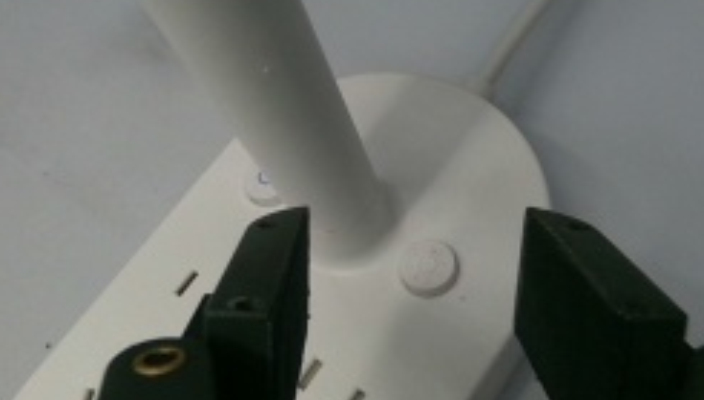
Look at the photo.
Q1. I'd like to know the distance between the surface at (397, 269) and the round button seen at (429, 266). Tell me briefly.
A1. Somewhere around 0.008 metres.

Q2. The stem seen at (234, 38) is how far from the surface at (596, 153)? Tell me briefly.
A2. About 0.131 metres apart.

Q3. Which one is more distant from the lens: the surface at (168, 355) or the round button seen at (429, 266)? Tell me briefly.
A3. The round button seen at (429, 266), by depth.

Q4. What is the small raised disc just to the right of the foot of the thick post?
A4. A round button

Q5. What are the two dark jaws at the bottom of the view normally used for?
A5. They are used for gripping and holding objects.

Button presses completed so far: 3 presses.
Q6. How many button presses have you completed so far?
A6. You have completed 3 presses so far.

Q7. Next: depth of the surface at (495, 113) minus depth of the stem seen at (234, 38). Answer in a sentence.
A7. Depth difference is 0.075 metres.

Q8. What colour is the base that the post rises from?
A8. White

